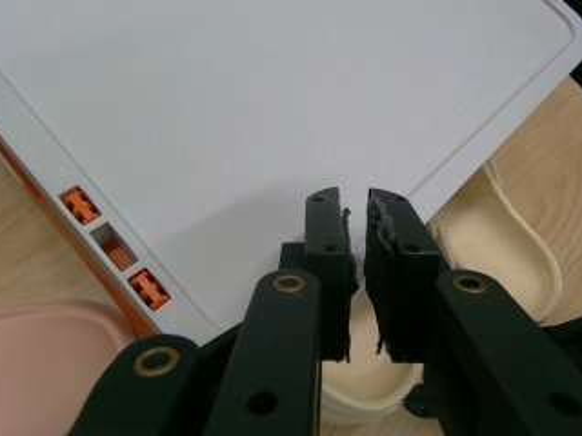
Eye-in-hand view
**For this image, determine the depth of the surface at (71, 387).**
20 cm

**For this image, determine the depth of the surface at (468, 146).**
14 cm

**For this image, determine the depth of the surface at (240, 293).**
9 cm

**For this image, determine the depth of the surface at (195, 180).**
10 cm

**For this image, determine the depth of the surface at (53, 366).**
21 cm

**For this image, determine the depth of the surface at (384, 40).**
15 cm

